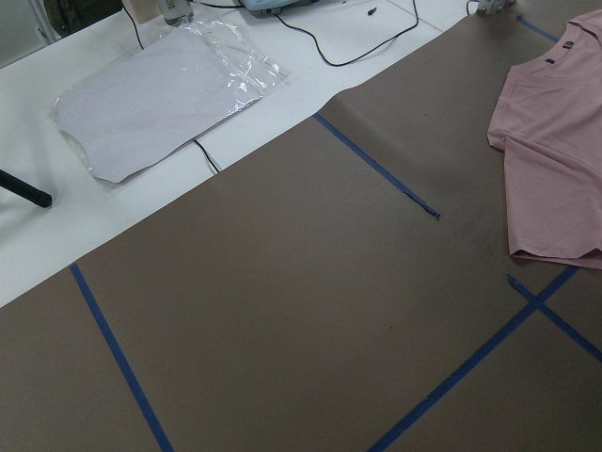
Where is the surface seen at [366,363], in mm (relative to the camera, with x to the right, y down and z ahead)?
(70, 145, 470)

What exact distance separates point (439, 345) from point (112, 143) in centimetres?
67.5

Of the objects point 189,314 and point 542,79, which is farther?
point 542,79

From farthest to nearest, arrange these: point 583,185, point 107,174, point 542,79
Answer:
point 107,174, point 542,79, point 583,185

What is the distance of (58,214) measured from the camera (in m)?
0.746

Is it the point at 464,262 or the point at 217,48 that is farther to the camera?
the point at 217,48

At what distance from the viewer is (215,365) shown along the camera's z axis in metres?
0.484

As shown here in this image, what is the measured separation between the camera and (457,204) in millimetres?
566

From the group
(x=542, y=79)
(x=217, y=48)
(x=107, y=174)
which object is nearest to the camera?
(x=542, y=79)

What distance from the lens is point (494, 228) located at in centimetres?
54.3

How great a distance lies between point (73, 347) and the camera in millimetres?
511

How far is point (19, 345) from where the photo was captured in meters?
0.518

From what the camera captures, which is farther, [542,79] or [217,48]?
[217,48]

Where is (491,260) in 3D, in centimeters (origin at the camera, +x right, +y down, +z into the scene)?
(22.6, 3.8, 52.1)

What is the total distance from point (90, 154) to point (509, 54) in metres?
0.748

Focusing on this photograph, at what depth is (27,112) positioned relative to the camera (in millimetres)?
892

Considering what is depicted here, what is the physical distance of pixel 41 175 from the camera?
0.797 metres

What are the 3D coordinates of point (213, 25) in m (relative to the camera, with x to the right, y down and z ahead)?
(-0.201, -0.460, 0.994)

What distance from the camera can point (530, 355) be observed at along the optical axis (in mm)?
459

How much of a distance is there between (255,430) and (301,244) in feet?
0.726

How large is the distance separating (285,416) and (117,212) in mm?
468

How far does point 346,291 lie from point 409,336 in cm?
8.7

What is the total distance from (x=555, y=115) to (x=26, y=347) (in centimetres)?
76.4
